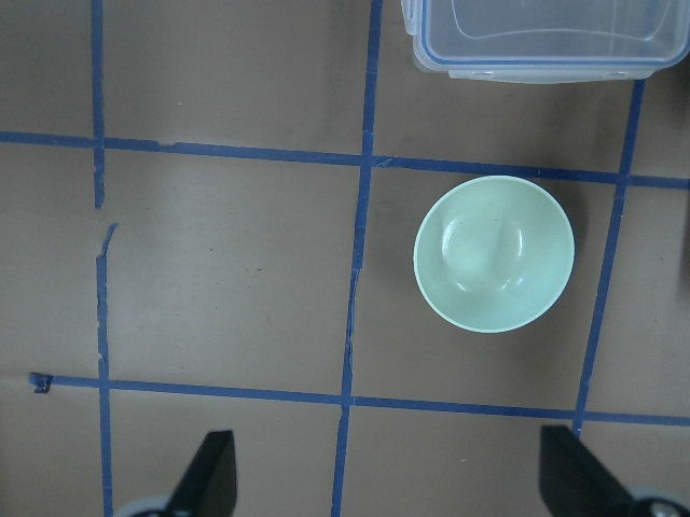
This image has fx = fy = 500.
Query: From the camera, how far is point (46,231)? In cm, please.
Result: 47.5 cm.
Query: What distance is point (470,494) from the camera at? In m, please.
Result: 0.531 m.
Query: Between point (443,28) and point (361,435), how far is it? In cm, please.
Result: 38.7 cm.
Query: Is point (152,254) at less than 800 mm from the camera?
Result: Yes.
